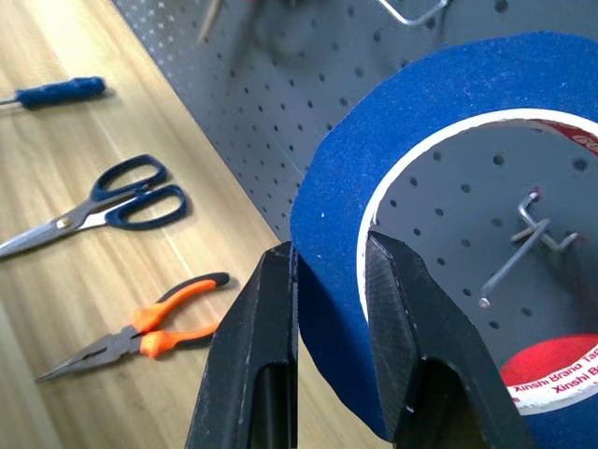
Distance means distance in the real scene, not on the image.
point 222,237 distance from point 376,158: 29.4 cm
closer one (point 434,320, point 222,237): point 434,320
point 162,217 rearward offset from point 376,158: 26.4 cm
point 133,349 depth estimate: 29.1 cm
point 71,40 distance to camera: 45.7 cm
